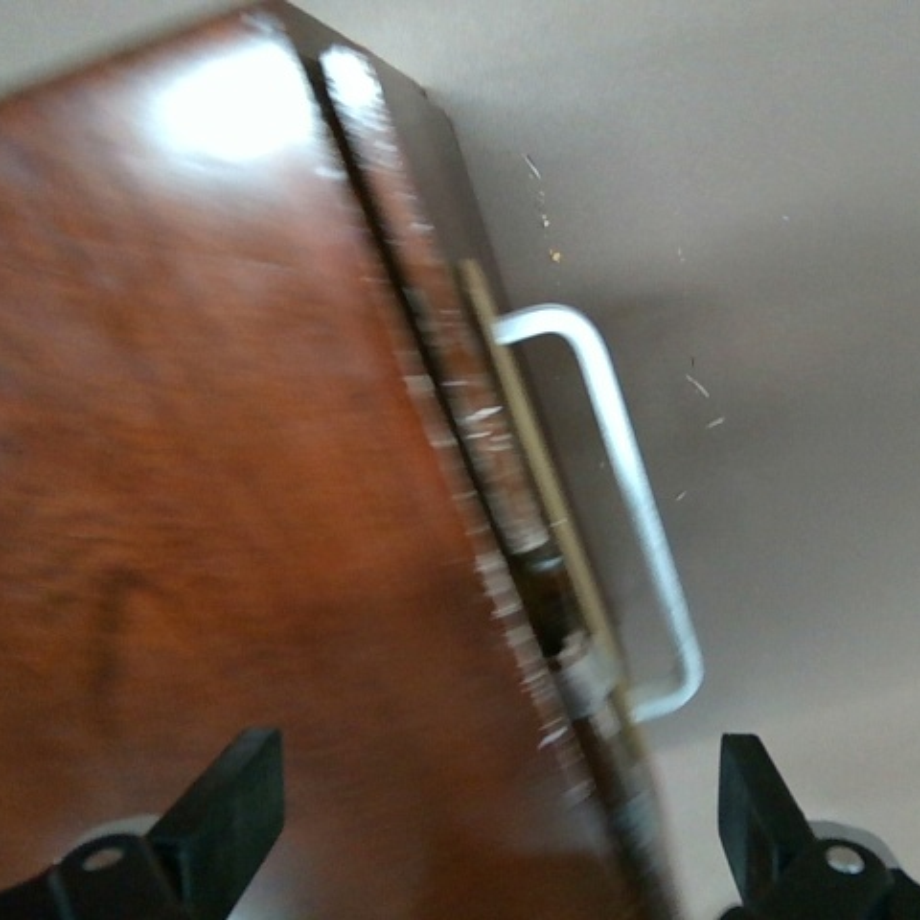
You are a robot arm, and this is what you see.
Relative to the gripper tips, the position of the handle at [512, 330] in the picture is higher.
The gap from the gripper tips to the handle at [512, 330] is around 0.158 m.
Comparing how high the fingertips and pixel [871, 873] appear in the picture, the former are higher.
